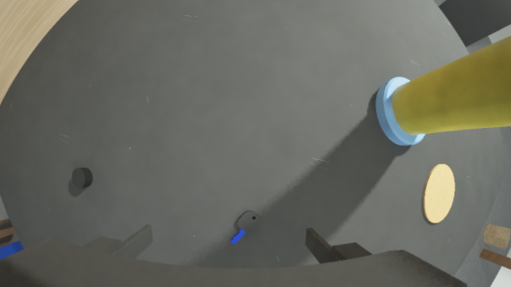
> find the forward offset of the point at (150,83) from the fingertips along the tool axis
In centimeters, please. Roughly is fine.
9
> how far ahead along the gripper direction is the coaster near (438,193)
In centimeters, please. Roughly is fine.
9
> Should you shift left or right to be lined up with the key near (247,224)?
right
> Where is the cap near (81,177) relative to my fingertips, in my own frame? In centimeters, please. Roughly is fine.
left by 18 / up by 3 / forward by 7
